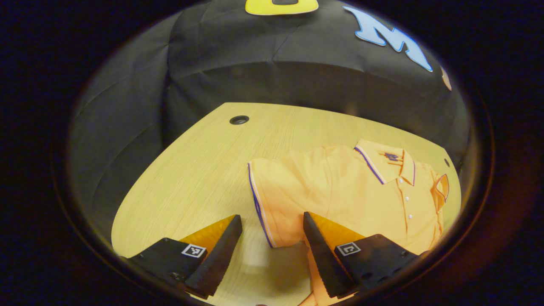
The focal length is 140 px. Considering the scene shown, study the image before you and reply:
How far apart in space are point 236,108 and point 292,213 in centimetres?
42.1

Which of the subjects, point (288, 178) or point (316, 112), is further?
point (316, 112)

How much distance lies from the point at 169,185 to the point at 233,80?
0.48 metres

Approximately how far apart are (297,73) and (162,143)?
2.662 feet

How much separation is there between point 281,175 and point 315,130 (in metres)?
0.18

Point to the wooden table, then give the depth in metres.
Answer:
(191, 170), 0.226 metres

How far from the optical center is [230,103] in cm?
48.2

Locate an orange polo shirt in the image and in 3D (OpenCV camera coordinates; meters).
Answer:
[348, 191], at (0.117, 0.062, 0.179)

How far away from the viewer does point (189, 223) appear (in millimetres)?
148

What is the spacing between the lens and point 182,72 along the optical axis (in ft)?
1.49

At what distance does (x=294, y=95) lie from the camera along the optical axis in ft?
1.44

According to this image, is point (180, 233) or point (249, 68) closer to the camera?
point (180, 233)

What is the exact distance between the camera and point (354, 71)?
31.4 cm

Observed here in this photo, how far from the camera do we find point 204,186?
199mm

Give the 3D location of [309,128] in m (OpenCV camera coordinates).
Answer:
(0.096, -0.077, 0.329)

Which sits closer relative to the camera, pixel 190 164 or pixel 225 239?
pixel 225 239

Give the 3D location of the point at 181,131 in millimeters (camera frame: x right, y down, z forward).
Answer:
(-547, -163, 679)

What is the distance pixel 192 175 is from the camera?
0.710 feet

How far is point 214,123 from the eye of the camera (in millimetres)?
359
